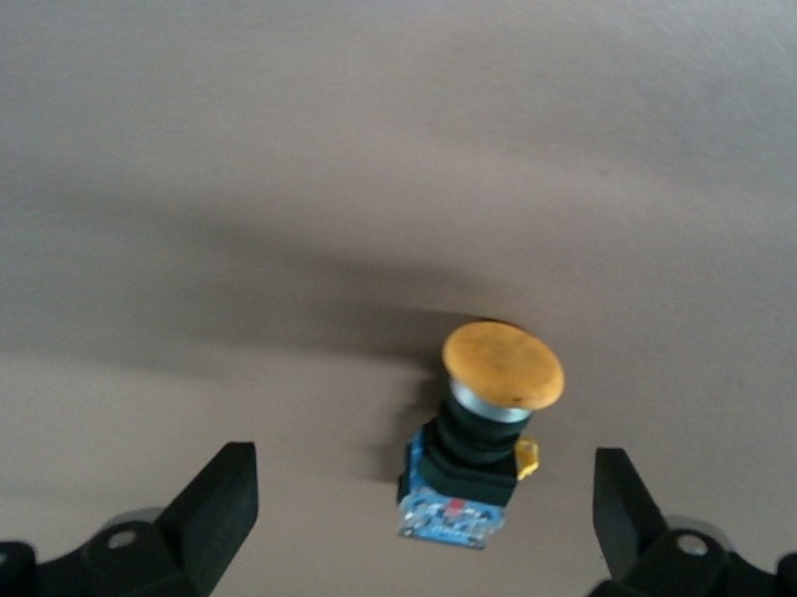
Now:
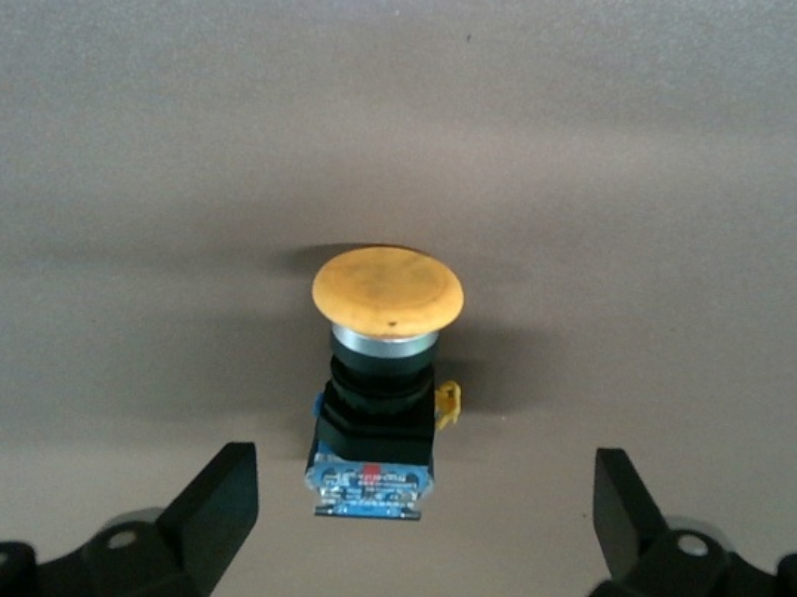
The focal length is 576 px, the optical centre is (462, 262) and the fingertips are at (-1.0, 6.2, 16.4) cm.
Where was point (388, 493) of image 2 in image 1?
[464, 524]
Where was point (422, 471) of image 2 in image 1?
[496, 511]
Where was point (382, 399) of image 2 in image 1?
[482, 451]
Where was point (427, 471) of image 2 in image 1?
[500, 512]
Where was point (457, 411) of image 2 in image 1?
[535, 465]
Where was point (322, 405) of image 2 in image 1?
[425, 444]
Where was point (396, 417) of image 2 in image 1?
[488, 466]
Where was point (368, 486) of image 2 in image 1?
[450, 517]
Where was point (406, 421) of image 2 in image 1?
[494, 469]
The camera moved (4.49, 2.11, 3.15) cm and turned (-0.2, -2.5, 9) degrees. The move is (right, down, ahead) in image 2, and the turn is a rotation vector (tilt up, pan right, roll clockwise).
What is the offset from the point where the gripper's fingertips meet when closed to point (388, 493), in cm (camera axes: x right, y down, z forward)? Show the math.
Match in image 1: (464, 524)
Lens distortion: small
With the camera's turn undone = (464, 524) rotated by (0.2, 2.5, -9) degrees = (530, 517)
Disparity in x = 530 − 388 = 142 px
Pixels from centre = 530 − 462 = 68 px
Depth = (focal length × move right − pixels from centre × move ahead) / disparity = (576 × 4.49 − 68 × 3.15) / 142 = (2586.24 − 214.2) / 142 = 2372.04 / 142 = 16.7 cm
Right of the camera = (x − centre x) × depth / focal length = (388 − 462) × 16.7 / 576 = -2.1 cm
Down from the camera = (y − centre y) × depth / focal length = (493 − 262) × 16.7 / 576 = 6.7 cm
From the fingertips = (right, down, depth) − fingertips = (-2.1, 6.7, 16.7) − (-1.0, 6.2, 16.4) = (-1.1, 0.5, 0.3) cm
Between the fingers? yes
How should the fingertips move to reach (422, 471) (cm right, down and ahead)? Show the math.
Match in image 1: (496, 511)
Lens distortion: small
With the camera's turn undone = (496, 511) rotated by (0.2, 2.5, -9) degrees = (560, 499)
Disparity in x = 560 − 422 = 138 px
Pixels from centre = 560 − 462 = 98 px
Depth = (focal length × move right − pixels from centre × move ahead) / disparity = (576 × 4.49 − 98 × 3.15) / 138 = (2586.24 − 308.7) / 138 = 2277.54 / 138 = 16.5 cm
Right of the camera = (x − centre x) × depth / focal length = (422 − 462) × 16.5 / 576 = -1.1 cm
Down from the camera = (y − centre y) × depth / focal length = (471 − 262) × 16.5 / 576 = 6.0 cm
From the fingertips = (right, down, depth) − fingertips = (-1.1, 6.0, 16.5) − (-1.0, 6.2, 16.4) = (-0.1, -0.2, 0.1) cm
Between the fingers? yes
